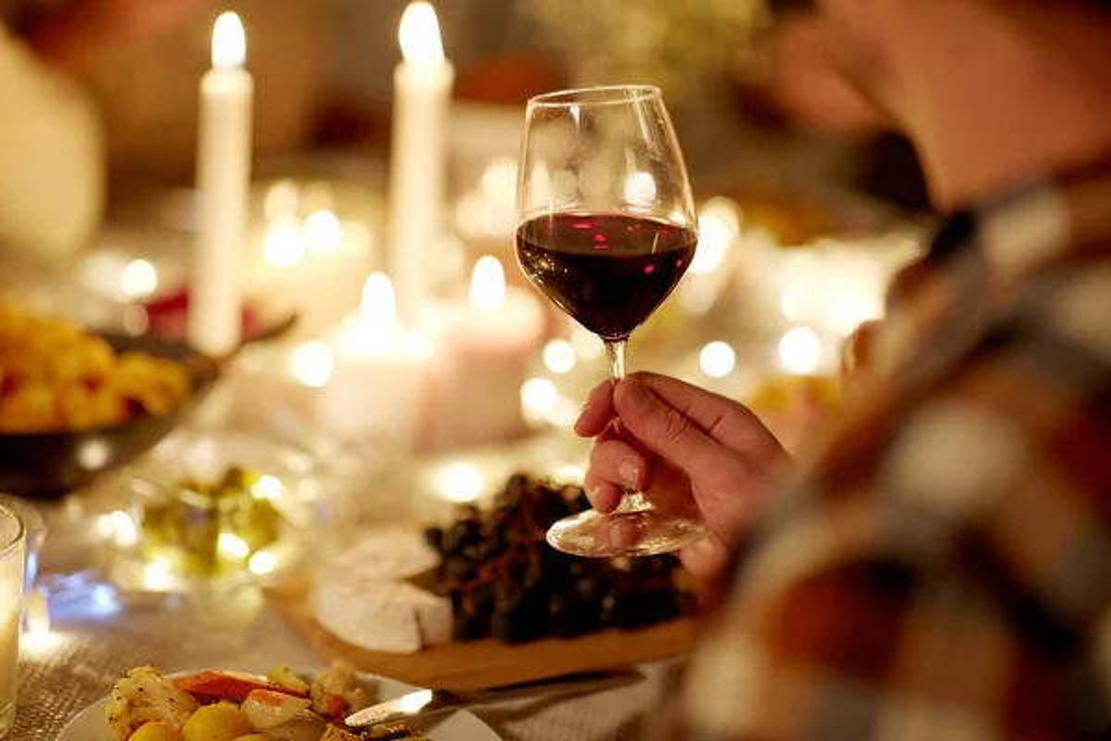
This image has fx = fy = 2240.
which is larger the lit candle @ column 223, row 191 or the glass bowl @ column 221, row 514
The lit candle
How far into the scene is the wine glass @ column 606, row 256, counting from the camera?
109.6 centimeters
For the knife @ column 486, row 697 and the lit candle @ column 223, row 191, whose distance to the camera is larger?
The lit candle
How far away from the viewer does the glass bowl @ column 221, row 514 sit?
122.4 centimeters
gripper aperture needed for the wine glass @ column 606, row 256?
8.7 centimeters
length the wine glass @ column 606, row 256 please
22.7 centimeters
